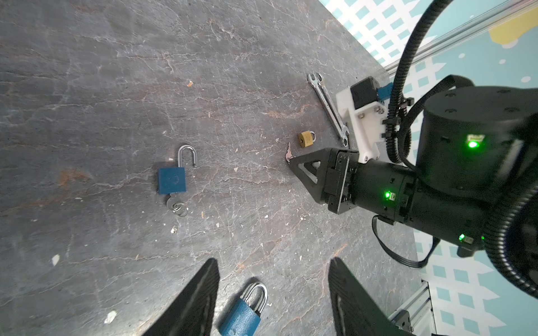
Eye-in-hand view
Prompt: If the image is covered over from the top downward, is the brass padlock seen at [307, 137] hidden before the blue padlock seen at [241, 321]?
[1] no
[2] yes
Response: [2] yes

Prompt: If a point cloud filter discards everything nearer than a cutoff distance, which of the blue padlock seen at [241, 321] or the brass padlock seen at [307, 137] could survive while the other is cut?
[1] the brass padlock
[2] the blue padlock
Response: [1] the brass padlock

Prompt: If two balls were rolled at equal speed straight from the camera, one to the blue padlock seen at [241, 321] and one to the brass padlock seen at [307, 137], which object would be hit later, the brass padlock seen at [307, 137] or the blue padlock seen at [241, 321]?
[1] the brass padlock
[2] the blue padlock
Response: [1] the brass padlock

